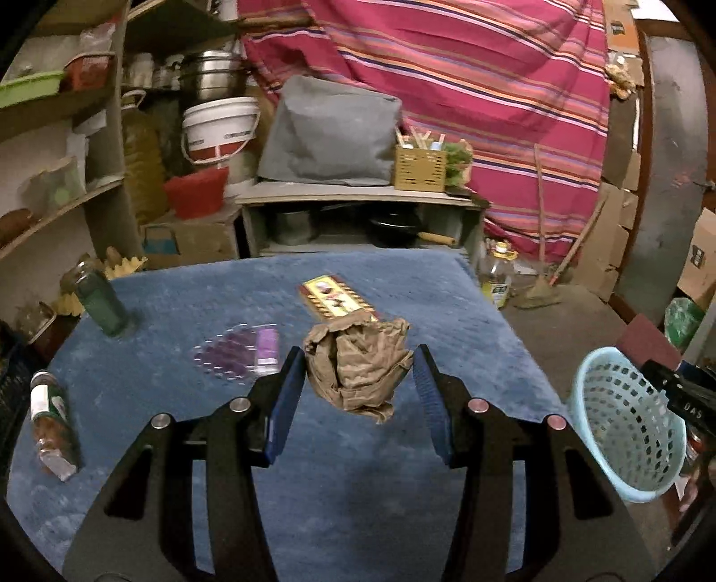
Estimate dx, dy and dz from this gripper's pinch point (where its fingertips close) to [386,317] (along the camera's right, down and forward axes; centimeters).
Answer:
(3.7, 0.8, 22.8)

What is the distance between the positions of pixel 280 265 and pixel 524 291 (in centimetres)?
127.7

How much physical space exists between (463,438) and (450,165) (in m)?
0.97

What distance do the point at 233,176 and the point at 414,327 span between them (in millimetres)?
873

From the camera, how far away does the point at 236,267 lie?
44.6cm

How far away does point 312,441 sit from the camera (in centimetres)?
21.4

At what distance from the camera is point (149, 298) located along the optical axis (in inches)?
14.79

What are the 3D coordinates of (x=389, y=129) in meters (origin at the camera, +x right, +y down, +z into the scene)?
(0.091, -0.461, 0.727)

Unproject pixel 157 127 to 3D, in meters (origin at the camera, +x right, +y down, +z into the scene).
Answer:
(-0.739, -0.580, 0.692)

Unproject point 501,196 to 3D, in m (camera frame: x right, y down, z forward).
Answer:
(0.687, -0.423, 1.156)

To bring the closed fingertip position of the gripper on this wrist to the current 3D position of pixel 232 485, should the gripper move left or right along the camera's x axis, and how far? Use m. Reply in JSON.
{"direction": "left", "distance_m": 0.026}

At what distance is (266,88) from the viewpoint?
90.3 cm

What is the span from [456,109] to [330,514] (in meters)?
1.26

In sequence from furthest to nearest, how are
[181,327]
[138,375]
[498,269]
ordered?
[498,269], [181,327], [138,375]

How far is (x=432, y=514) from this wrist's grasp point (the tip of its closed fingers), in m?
0.15

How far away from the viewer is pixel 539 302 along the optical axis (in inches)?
46.97

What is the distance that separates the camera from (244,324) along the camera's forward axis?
1.134ft

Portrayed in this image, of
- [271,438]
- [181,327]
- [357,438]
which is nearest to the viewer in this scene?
[271,438]

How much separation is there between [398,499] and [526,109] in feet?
4.69

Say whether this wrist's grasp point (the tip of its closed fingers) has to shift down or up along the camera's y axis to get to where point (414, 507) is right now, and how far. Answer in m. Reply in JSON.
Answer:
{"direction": "down", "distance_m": 0.136}

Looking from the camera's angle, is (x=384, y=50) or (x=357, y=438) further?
(x=384, y=50)

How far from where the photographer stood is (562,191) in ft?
3.65

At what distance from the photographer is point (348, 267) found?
0.45 metres

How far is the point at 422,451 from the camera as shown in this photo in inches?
8.00

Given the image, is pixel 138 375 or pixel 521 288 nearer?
pixel 138 375

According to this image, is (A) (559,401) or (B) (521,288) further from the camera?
(B) (521,288)

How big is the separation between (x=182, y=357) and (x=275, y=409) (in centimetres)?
29.6
